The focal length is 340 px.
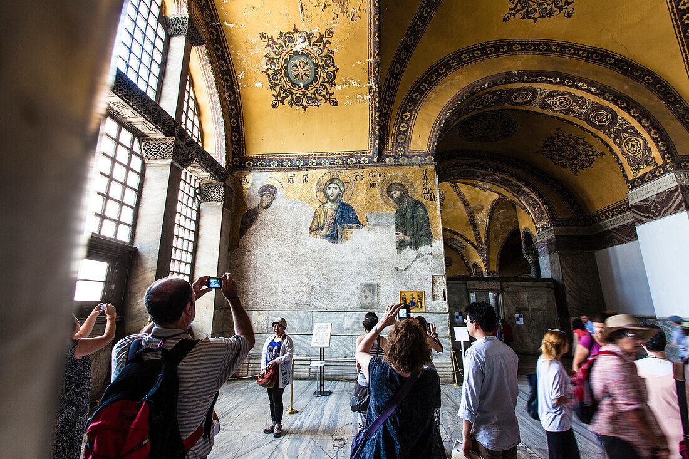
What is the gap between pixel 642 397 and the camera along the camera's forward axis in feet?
6.70

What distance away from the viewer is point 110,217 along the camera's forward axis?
554 cm

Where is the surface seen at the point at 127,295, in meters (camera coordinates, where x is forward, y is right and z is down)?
(5.73, -3.69, 1.13)

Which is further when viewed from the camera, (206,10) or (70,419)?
(206,10)

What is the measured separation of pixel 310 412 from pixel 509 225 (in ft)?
55.1

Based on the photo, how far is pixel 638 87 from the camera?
8820 mm

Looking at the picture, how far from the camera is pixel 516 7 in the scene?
855 centimetres

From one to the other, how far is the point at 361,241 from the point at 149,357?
7.44m

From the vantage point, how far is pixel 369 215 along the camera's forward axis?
29.4ft

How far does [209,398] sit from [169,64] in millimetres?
7143

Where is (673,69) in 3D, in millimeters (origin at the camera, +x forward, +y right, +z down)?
(8531, 8337, -4061)

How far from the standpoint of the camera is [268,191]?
30.9 ft

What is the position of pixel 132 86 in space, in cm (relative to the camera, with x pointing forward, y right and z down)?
(538, -339, -229)

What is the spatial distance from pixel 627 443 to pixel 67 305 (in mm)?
2897

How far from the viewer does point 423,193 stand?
9039 millimetres

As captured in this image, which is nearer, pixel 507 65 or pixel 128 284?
pixel 128 284

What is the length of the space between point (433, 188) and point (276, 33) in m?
5.53

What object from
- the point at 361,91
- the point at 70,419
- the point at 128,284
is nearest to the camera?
the point at 70,419

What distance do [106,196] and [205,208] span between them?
3.35 m

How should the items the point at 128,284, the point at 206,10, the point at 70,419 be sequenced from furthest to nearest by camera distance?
1. the point at 206,10
2. the point at 128,284
3. the point at 70,419

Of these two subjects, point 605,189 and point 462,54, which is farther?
point 605,189

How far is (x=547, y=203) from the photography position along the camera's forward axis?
44.1 ft

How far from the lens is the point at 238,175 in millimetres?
9617
